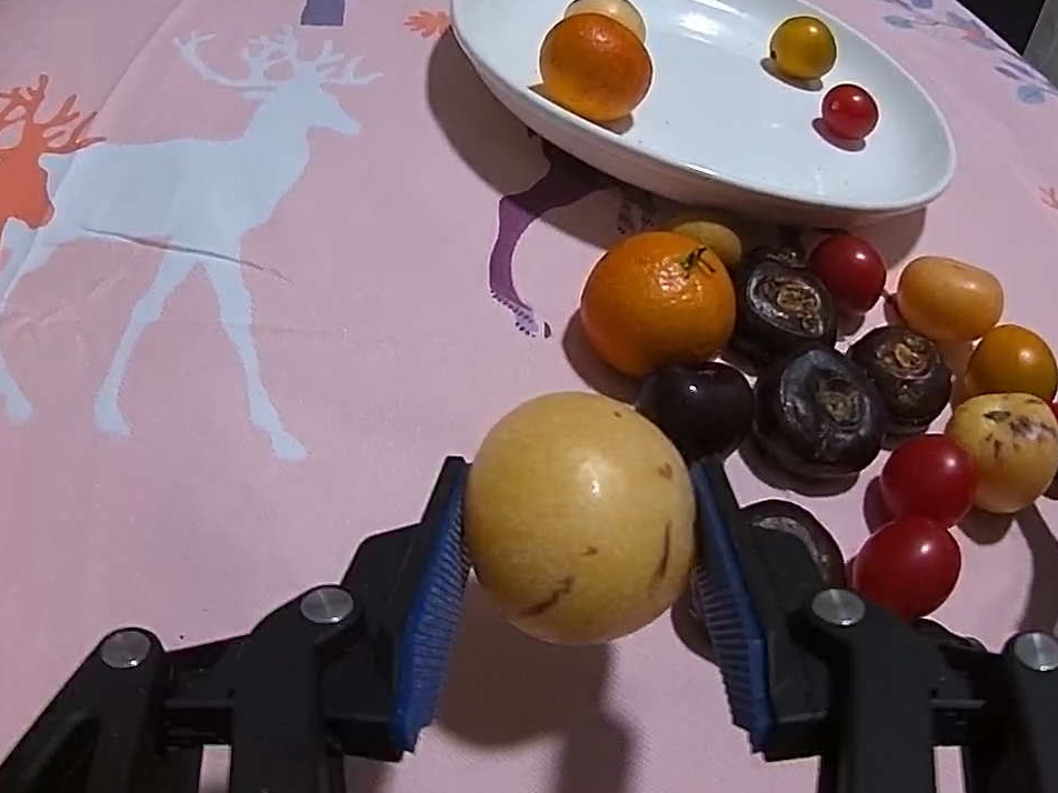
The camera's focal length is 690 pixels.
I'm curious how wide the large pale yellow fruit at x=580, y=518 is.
I'd estimate 3.6 centimetres.
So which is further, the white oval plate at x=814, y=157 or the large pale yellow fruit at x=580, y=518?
The white oval plate sits farther back.
